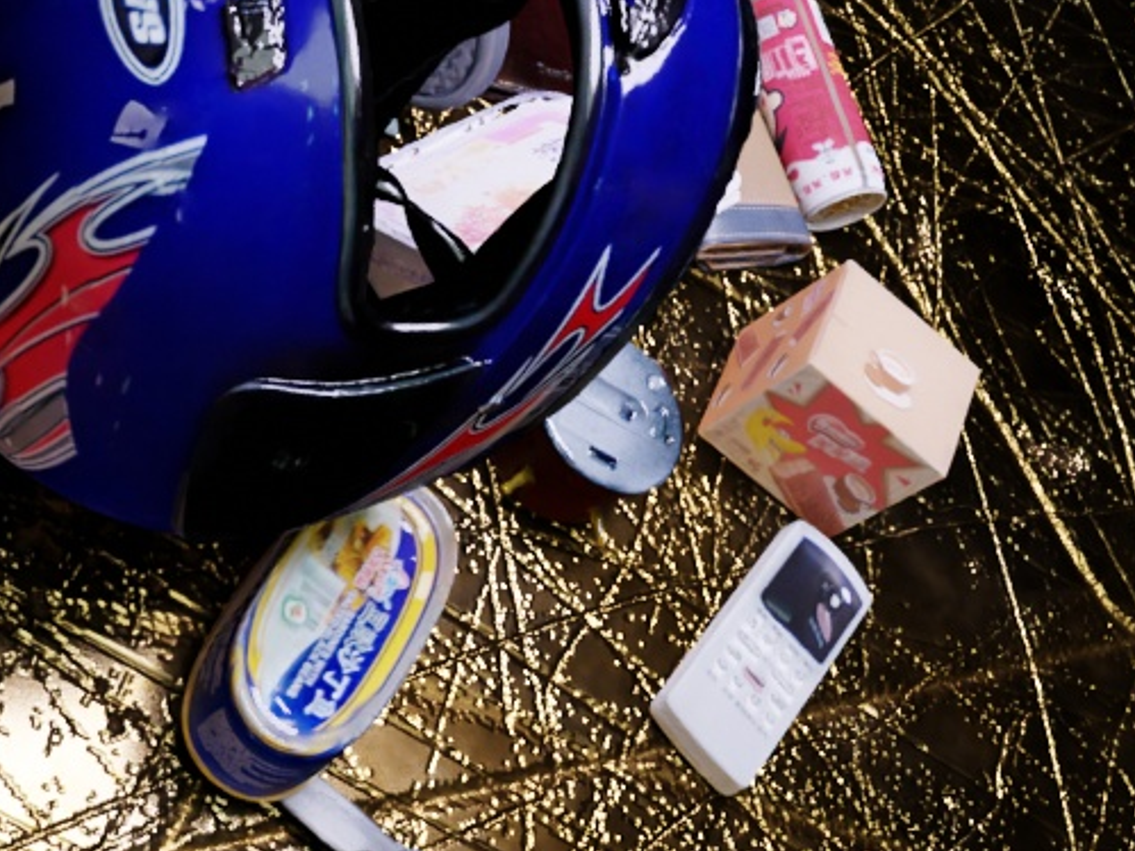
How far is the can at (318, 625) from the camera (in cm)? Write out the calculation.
Endpoints: (423, 488), (223, 790)
Physical span ≈ 14.8 cm
Apparent span = √((423 − 223)² + (790 − 488)²) = 362 px
Focal length ≈ 2090 px
Depth = focal length × physical span / apparent span = 2090 × 14.8 / 362 = 85.4 cm
